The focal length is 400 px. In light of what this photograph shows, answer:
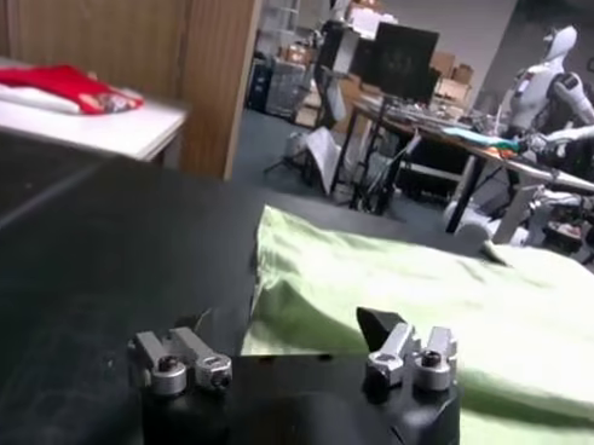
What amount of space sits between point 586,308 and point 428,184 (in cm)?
375.8

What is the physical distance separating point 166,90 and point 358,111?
1.90 meters

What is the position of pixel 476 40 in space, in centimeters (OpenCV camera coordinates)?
(310.3, -316.4, 707.9)

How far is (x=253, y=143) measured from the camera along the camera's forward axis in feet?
14.34

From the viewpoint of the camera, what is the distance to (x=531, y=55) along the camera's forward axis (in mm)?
7114

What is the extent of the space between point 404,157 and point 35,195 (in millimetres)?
2045

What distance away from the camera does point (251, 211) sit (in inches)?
19.11

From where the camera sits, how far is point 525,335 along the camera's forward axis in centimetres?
37.4

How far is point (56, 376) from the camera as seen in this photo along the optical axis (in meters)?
0.20

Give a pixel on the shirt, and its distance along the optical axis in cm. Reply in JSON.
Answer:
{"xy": [451, 302], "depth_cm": 39.7}

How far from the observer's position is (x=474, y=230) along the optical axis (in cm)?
279.4

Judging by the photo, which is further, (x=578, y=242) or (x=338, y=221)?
(x=578, y=242)

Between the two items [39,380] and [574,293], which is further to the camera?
[574,293]

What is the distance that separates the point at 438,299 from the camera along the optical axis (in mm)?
394

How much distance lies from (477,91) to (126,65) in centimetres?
753.1

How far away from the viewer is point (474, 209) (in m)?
3.01

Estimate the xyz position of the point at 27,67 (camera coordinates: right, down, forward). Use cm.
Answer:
(-71.3, -41.0, 99.7)
